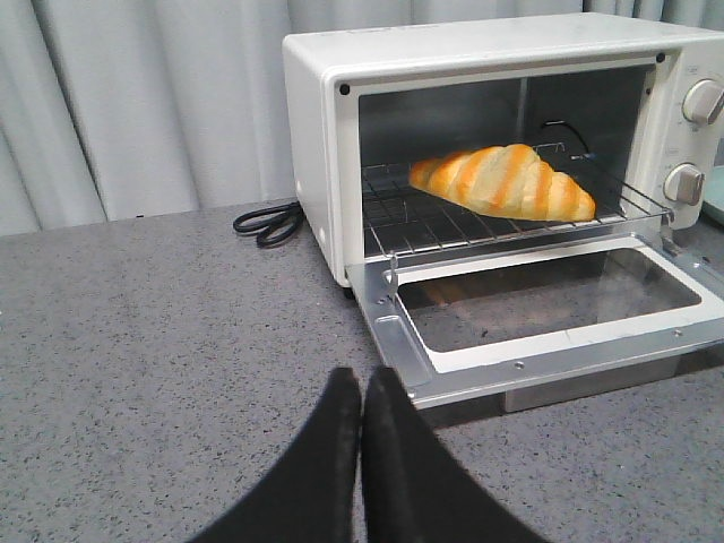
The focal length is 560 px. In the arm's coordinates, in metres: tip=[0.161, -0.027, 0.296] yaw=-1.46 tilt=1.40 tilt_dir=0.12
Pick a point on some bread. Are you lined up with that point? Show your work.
Bread: at (496, 181)
Going straight down, the gripper lands: below the image
Offset right in the image ~ 0.106 m
Offset up in the image ~ 0.321 m
Image right, in the arm's axes = (cos(yaw), sin(yaw)) = (cos(-1.46), sin(-1.46)) = (0.111, -0.994)
Image up, in the arm's axes = (-sin(yaw), cos(yaw)) = (0.994, 0.111)
Move = offset right * image right + offset up * image up = 0.106 * (0.111, -0.994) + 0.321 * (0.994, 0.111) = (0.331, -0.070) m
Target = tip + move = (0.161, -0.027) + (0.331, -0.070) = (0.492, -0.097) m
Length of the move = sqrt(0.331**2 + (-0.070)**2) = 0.338 m
Lined up (within 0.02 m)? 0.338 >= 0.02, so no
